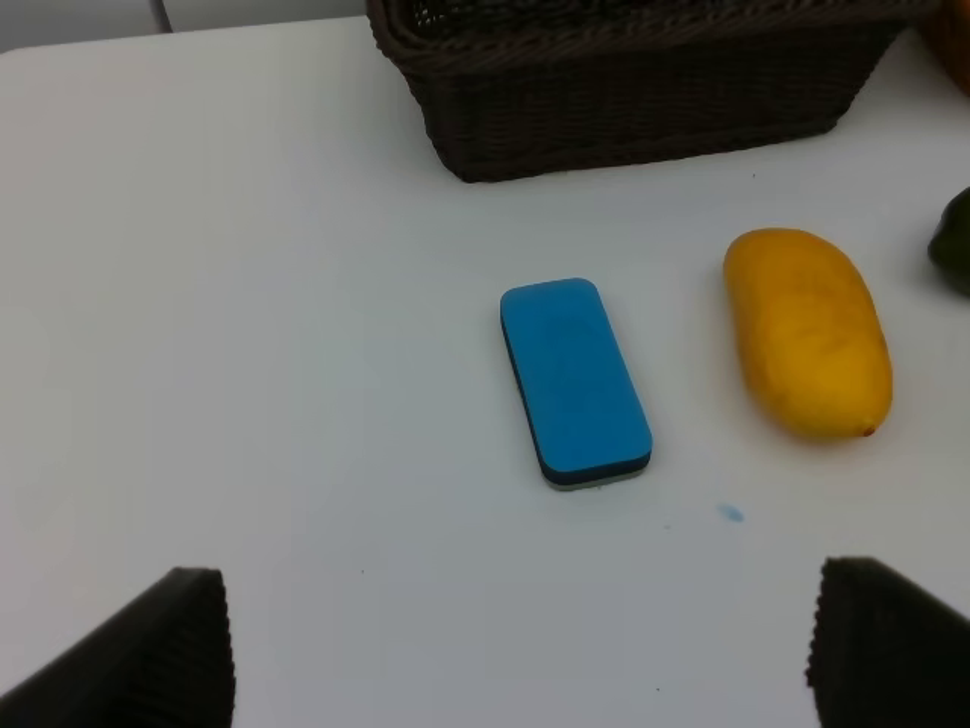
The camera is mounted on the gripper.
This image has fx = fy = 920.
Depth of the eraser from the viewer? Estimated at 0.417 metres.
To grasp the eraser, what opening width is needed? roughly 0.050 metres
